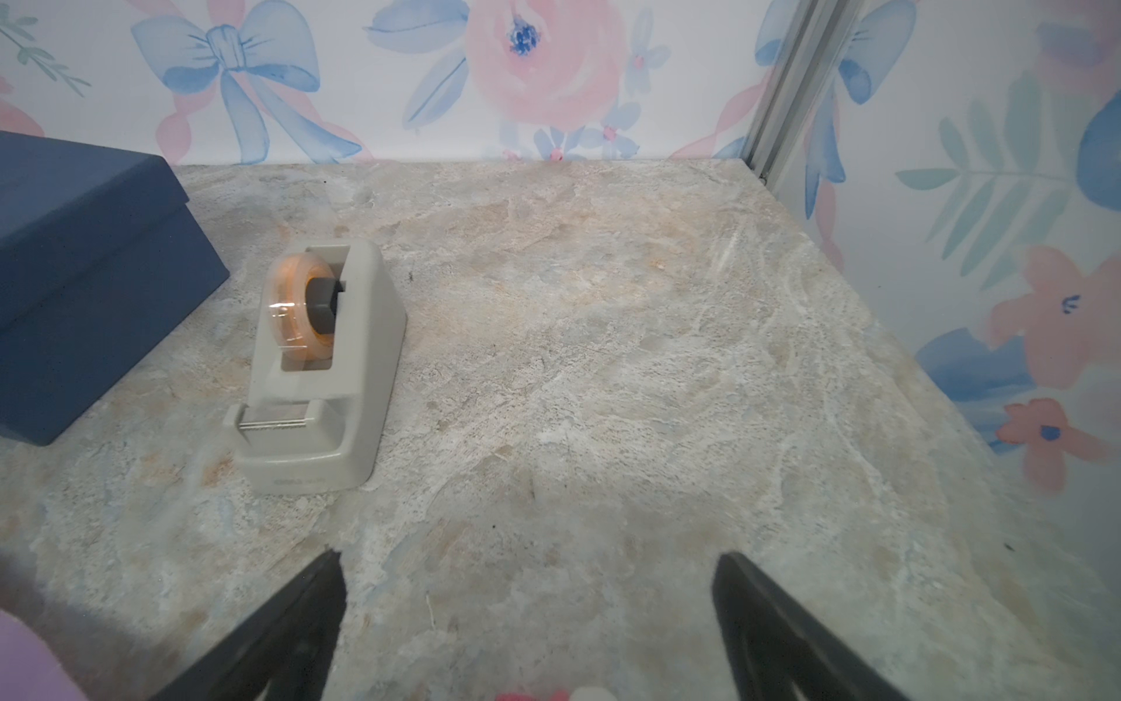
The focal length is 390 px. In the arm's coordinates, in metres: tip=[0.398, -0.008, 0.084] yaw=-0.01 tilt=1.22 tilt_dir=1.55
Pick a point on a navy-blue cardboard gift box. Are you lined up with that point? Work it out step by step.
Navy-blue cardboard gift box: pixel (111, 264)
Going straight down, the gripper lands at: (532, 638)
Error right in the image ≈ -0.221 m
Error up in the image ≈ 0.140 m
Image right, in the arm's axes = (cos(yaw), sin(yaw)) = (cos(-0.01), sin(-0.01)) = (1.000, -0.010)
Image up, in the arm's axes = (-sin(yaw), cos(yaw)) = (0.010, 1.000)
Move = error right · image right + error up · image up = -0.221 · (1.000, -0.010) + 0.140 · (0.010, 1.000) = (-0.220, 0.142) m
Target = tip + move = (0.398, -0.008) + (-0.220, 0.142) = (0.178, 0.134) m
Length of the move = √((-0.220)² + 0.142²) = 0.262 m
Lined up (within 0.02 m)? 0.262 ≥ 0.02, so no
